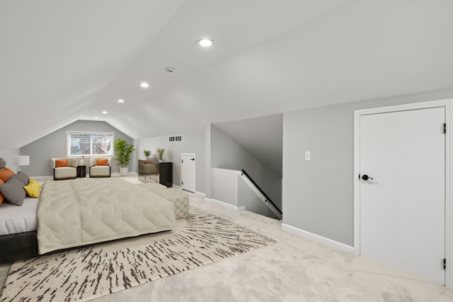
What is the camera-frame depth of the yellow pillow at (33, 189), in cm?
343.3
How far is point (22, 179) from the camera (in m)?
3.760
